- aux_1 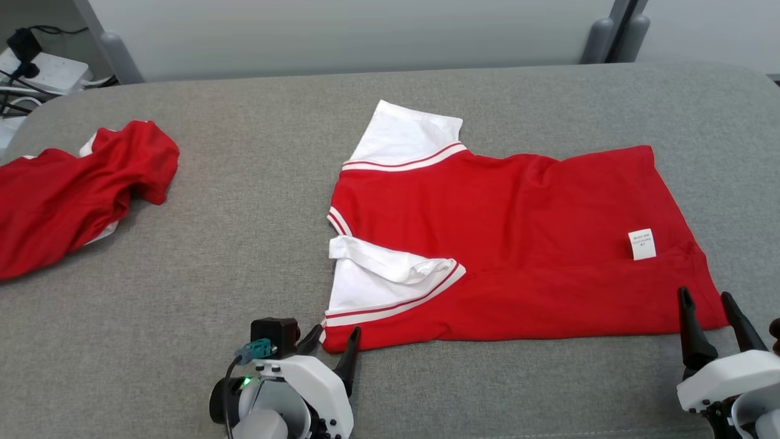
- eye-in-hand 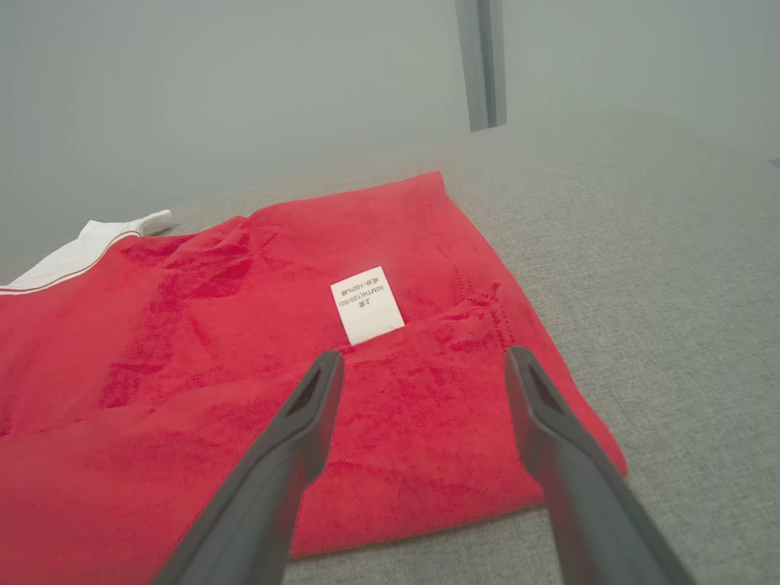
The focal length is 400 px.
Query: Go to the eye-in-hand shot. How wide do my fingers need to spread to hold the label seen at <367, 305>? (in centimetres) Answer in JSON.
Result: {"value_cm": 2.4}
